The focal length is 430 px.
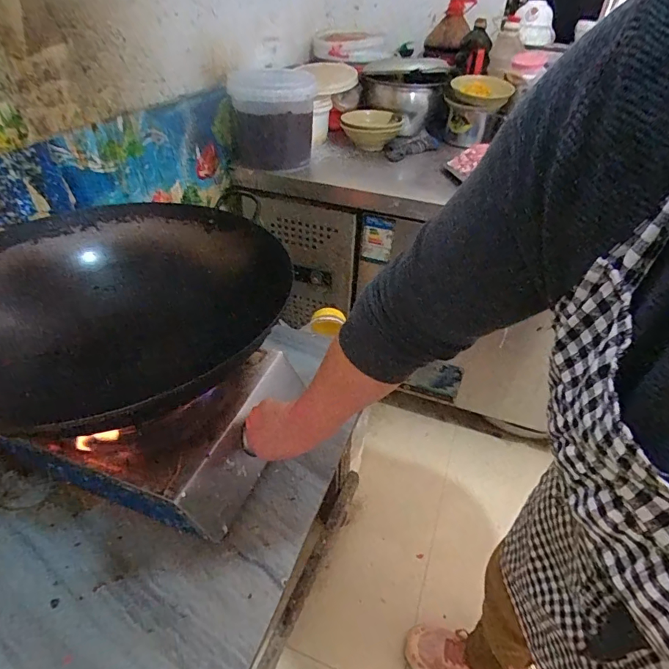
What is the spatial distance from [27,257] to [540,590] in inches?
34.31

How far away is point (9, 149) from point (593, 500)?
0.867 m

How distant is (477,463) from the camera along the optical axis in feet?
4.479

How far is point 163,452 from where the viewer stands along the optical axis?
575mm

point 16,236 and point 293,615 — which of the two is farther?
point 293,615

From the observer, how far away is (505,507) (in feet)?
4.127

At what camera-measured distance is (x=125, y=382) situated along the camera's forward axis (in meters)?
0.720

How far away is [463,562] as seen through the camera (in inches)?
45.19

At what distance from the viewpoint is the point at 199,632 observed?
1.690ft

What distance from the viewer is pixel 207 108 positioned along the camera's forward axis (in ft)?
3.449

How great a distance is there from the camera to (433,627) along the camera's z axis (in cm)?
102.2

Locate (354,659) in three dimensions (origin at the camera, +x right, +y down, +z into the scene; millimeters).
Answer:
(45, 734, 978)

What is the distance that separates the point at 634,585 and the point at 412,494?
1131mm

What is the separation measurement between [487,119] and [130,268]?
3.538 feet

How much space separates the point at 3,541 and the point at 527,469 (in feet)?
4.227

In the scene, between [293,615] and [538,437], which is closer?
[293,615]

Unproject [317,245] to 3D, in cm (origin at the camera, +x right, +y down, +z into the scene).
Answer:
(-4.7, -24.1, 117.1)

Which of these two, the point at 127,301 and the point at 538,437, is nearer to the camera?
the point at 127,301

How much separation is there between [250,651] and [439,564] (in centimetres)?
78.4

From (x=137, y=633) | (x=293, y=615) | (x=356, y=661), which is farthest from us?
(x=356, y=661)

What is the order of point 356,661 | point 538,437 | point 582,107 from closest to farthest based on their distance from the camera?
point 582,107 < point 356,661 < point 538,437

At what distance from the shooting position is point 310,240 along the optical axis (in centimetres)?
116.7

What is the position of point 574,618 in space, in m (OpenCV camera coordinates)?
(0.269, 0.318, 0.486)
